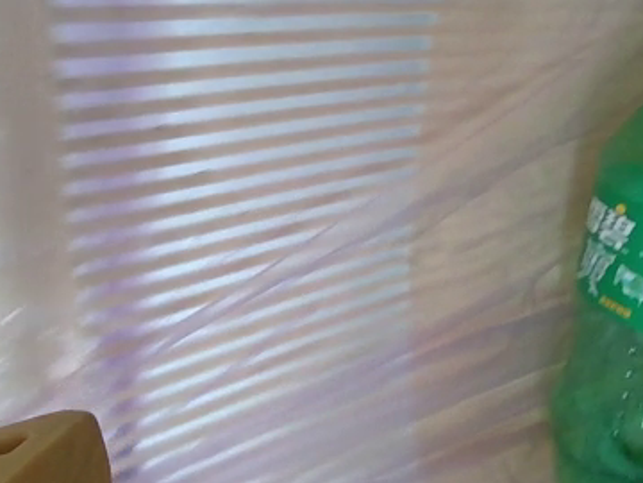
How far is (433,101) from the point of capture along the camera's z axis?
6.59 inches

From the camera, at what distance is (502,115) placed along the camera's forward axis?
18.1cm

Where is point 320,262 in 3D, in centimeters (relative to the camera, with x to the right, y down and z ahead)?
(0.0, 0.5, 16.7)

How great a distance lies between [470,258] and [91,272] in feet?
0.329

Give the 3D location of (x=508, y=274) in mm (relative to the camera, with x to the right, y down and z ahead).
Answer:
(54, 10, 201)

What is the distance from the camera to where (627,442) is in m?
0.183

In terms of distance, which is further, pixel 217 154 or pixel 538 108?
pixel 538 108

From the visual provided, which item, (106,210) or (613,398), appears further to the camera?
(613,398)

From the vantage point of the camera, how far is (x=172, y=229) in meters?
0.145

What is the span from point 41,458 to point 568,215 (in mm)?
163

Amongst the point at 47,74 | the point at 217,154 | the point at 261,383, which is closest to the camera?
the point at 47,74

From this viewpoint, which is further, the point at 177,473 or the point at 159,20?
the point at 177,473

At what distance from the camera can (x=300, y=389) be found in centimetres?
17.5

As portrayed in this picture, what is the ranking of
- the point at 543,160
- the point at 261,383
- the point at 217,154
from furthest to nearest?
the point at 543,160 → the point at 261,383 → the point at 217,154

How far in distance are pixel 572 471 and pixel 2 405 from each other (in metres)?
0.150

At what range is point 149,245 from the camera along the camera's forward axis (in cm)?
14.4

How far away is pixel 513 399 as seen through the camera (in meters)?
0.210

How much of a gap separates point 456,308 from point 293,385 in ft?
0.170

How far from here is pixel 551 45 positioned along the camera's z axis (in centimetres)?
17.7

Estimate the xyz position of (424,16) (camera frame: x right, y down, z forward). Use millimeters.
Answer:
(23, -50, 154)

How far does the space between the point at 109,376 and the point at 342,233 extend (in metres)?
0.059

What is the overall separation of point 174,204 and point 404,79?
59 mm

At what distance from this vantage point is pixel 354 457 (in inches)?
7.32
